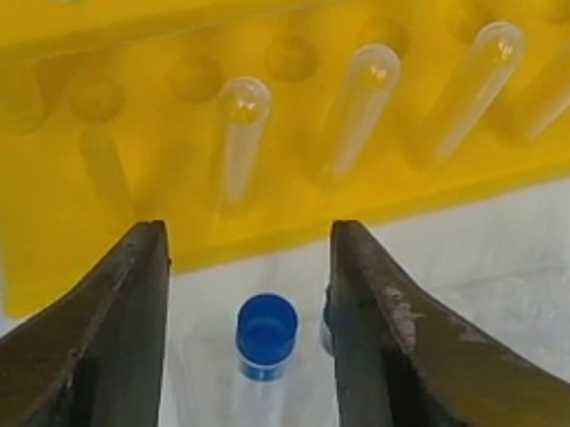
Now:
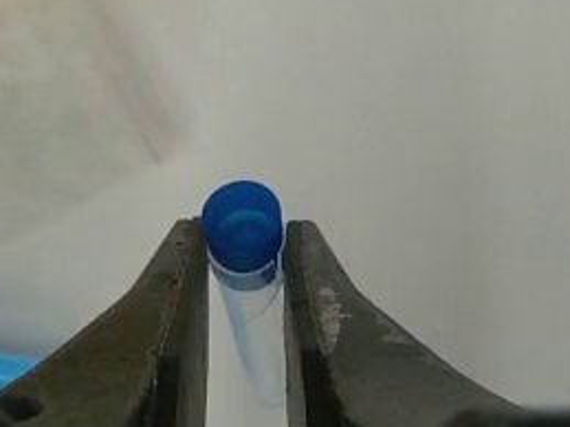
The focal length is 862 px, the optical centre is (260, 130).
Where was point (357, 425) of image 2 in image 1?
on the gripper
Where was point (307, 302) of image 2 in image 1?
on the gripper
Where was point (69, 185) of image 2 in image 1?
out of view
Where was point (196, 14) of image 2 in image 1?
out of view
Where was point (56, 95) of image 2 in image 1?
hidden
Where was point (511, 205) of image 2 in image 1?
out of view
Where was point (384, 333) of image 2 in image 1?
on the gripper
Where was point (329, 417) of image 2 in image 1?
on the gripper
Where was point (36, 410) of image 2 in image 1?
on the gripper
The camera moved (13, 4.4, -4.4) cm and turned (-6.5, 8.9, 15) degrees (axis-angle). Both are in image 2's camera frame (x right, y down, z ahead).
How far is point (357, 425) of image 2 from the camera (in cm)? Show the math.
Match in image 1: it moves with the camera, so can't triangulate
Depth by eye ≈ 6.7 cm
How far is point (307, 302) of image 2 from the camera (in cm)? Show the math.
Match in image 1: it moves with the camera, so can't triangulate
Depth by eye ≈ 10.5 cm
